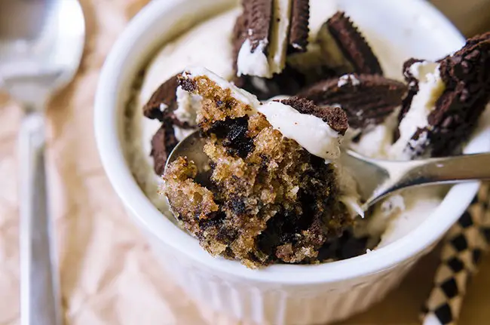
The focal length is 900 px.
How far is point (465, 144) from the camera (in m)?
0.219
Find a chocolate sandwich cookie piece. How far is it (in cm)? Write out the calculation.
Pixel: (359, 97)
Opposite edges: (299, 93), (401, 100)
Apparent span = √((401 − 299)² + (100 − 93)²) = 102 px
Physical span ≈ 2.5 cm
Distance = focal length × physical span ÷ apparent span = 900 × 2.5 ÷ 102 = 22.1 cm
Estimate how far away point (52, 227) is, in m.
0.258
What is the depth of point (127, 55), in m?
0.232
